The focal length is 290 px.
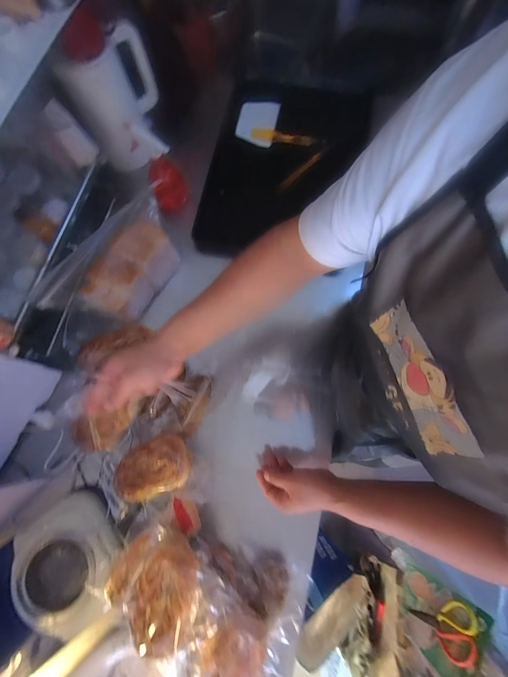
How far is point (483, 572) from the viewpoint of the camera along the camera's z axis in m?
0.338

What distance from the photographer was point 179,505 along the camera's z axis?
1.823 feet

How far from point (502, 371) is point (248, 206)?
27.82 inches

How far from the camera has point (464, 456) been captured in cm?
28.3

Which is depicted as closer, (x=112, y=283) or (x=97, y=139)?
(x=112, y=283)

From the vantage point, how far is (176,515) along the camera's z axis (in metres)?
0.546

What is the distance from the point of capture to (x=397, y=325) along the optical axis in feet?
1.065

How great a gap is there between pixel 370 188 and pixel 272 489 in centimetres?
45.3

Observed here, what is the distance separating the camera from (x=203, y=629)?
483 millimetres

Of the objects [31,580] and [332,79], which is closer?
[31,580]

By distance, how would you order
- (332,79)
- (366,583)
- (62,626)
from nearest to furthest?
(62,626)
(332,79)
(366,583)

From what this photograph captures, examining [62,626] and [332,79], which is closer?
[62,626]

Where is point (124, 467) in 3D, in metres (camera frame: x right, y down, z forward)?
(-0.260, 0.259, 0.579)

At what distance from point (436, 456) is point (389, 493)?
0.474 ft

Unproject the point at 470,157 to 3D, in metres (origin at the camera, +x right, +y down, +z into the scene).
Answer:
(0.151, -0.126, 0.201)

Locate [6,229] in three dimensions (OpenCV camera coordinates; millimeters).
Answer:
(-461, -204, 537)

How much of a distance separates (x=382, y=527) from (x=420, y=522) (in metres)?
0.049

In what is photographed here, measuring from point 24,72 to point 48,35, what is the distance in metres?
0.086

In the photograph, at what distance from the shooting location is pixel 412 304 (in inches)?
11.28

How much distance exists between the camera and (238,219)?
75.5 cm

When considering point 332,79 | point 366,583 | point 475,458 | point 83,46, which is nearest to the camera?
point 475,458

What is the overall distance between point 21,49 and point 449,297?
0.663 meters

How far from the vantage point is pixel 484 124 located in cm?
19.2
